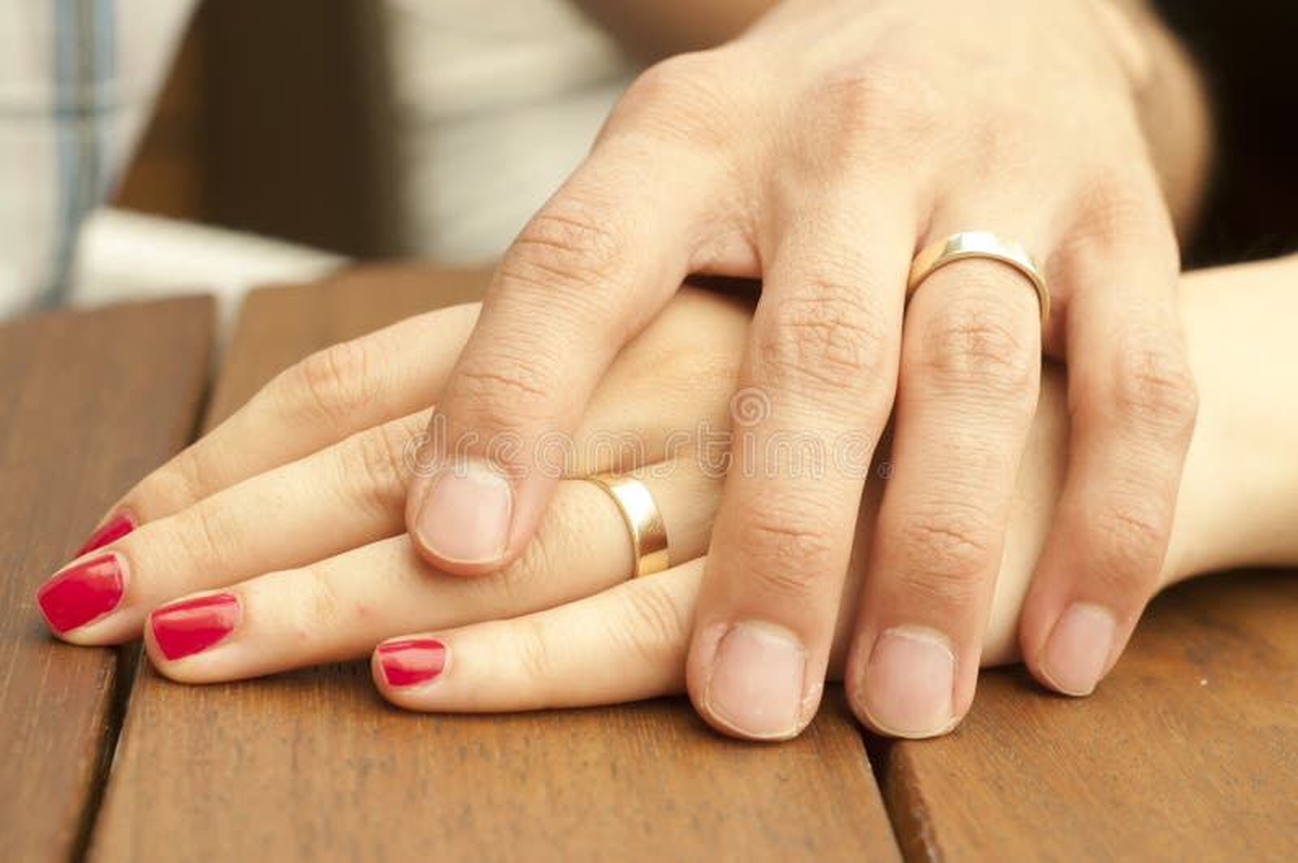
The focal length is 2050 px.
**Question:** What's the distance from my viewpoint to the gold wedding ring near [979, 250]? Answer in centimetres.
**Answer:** 34.0cm.

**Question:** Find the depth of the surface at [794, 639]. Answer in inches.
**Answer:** 12.2in.

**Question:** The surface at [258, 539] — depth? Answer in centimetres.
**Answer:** 32.8cm.

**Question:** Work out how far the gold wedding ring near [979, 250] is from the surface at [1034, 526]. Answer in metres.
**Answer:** 0.047m.

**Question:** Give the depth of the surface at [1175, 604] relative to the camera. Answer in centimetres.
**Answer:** 35.6cm.

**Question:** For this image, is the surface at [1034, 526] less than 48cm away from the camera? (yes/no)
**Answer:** Yes.

